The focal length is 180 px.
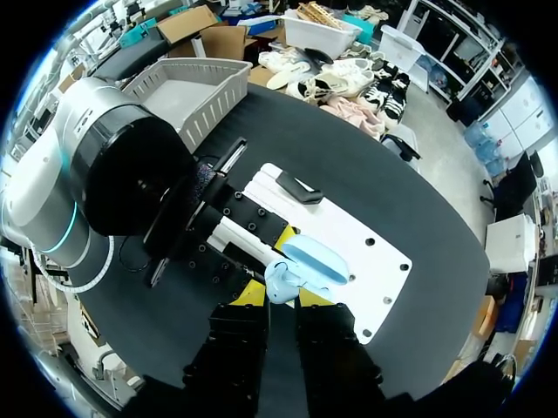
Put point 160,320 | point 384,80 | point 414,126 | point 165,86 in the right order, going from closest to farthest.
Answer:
point 160,320 → point 165,86 → point 384,80 → point 414,126

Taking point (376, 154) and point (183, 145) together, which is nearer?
point (183, 145)

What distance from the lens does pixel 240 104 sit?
1.056ft

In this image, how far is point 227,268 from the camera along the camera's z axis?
0.116 meters

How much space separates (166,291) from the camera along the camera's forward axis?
0.237 metres

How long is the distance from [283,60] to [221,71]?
556 millimetres

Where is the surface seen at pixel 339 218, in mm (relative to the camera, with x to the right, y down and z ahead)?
(84, -1, 262)

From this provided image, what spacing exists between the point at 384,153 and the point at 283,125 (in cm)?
20.3

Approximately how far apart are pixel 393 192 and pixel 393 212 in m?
0.037

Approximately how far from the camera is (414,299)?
24.3cm

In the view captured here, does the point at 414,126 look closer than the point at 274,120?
No

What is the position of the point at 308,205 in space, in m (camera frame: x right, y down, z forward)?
(0.037, -0.020, 0.266)

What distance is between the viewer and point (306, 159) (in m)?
0.293

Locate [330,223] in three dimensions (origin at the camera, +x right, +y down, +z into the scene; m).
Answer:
(0.068, 0.007, 0.260)

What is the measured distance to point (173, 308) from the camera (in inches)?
9.11

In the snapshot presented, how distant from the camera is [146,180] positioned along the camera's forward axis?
74mm

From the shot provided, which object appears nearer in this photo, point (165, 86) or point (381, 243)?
point (381, 243)

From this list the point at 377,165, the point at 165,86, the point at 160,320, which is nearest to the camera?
the point at 160,320

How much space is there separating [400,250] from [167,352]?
1.456ft

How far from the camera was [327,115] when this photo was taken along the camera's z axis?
319 mm

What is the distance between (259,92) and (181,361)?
55.2 centimetres

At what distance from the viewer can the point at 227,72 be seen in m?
0.289

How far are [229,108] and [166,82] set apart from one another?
0.311 meters
